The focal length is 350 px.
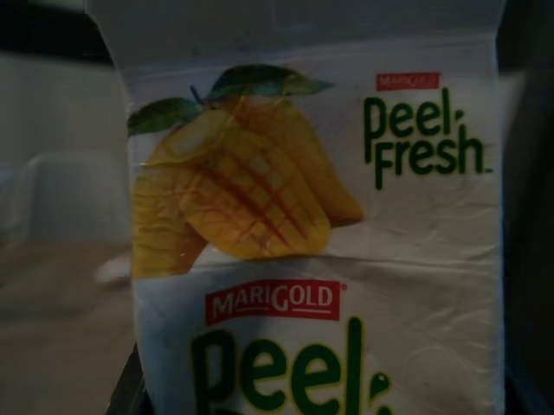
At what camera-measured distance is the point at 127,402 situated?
0.067 meters

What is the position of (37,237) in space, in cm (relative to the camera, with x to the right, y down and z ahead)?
(-59.3, 8.5, 86.0)

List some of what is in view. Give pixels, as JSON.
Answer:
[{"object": "carton", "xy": [312, 242]}]

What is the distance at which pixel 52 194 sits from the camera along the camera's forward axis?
858mm

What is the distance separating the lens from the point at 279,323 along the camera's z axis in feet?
0.214

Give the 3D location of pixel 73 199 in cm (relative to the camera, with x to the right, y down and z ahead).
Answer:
(-50.3, -0.9, 85.6)

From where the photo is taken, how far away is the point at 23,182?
33.71 inches

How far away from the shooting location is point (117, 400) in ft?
0.218

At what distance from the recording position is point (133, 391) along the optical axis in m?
0.064

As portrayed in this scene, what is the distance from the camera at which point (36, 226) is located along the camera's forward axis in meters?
0.855

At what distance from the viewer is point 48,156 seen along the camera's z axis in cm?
84.7
